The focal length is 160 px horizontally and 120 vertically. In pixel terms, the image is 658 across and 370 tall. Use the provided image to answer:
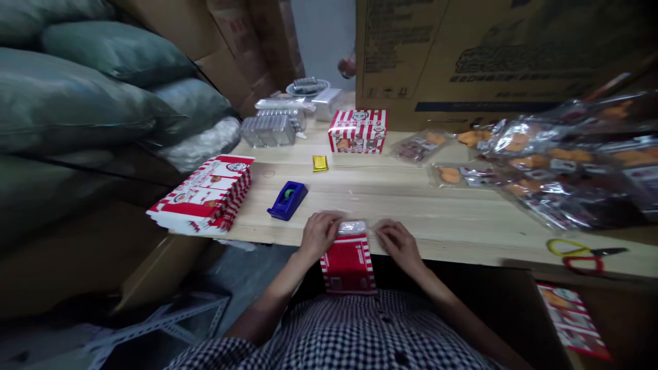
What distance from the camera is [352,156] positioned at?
66.5 centimetres

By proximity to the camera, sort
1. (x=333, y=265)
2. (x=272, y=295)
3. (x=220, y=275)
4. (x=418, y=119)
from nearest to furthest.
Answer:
(x=272, y=295) < (x=333, y=265) < (x=418, y=119) < (x=220, y=275)

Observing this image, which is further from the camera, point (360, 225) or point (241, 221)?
point (241, 221)

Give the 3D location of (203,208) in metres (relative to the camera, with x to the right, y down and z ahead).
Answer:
(-0.310, 0.080, 0.388)

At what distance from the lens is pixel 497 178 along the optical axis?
0.529 metres

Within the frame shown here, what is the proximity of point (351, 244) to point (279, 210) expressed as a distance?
232 mm

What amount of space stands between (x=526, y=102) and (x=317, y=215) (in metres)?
0.827

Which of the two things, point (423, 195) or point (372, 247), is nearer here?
point (372, 247)

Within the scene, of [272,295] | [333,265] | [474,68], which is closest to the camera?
[272,295]

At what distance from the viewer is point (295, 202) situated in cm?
50.7

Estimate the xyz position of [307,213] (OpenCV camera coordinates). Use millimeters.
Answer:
(-82, 128, 522)

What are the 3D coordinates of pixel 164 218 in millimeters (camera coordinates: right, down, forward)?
(-425, 115, 408)

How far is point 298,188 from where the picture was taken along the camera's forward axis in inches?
20.06

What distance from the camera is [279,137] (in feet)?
2.294

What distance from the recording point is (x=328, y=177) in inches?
23.88

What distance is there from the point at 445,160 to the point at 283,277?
0.690 meters

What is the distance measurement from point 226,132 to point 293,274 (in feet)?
3.213

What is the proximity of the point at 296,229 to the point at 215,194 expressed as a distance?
0.256 metres

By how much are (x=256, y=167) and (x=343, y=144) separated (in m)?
0.386

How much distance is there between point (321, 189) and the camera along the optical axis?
577 millimetres

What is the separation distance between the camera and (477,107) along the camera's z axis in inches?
22.64

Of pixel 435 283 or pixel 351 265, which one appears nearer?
pixel 435 283

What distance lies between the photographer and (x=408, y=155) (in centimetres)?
61.8
